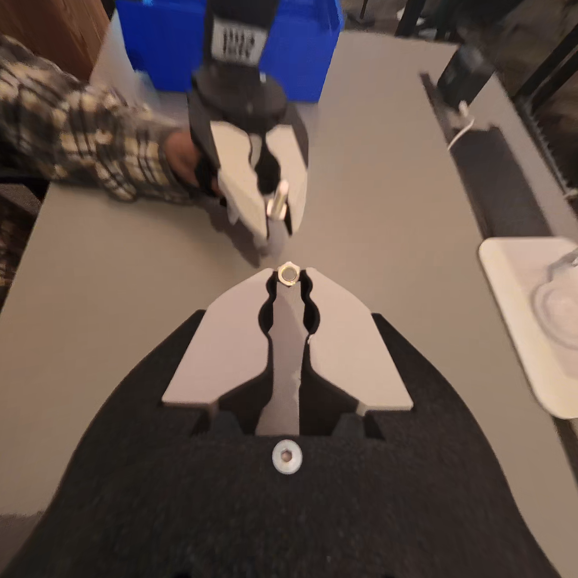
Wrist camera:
- From the camera, how far is the blue bin at (162, 40)?
- ~32.2 centimeters
- camera distance: the small silver nut at (289, 275) less than the spot at (337, 231)?
- yes
- How far does the camera sit from the bolt at (278, 200)?
- ~16.0 centimeters
- which one closer to camera, the spot at (284, 399) or the spot at (328, 315)?
- the spot at (328, 315)
- What depth does the camera see the spot at (179, 271) at?
- ~28.2 centimeters
- Quick one: depth of the spot at (109, 499)?
- ~4.3 centimeters
- What's the length of the vector from the spot at (179, 271) to the bolt at (278, 200)?
- ~17.5 centimeters
- Find the depth of the spot at (57, 434).
- ~21.5 centimeters
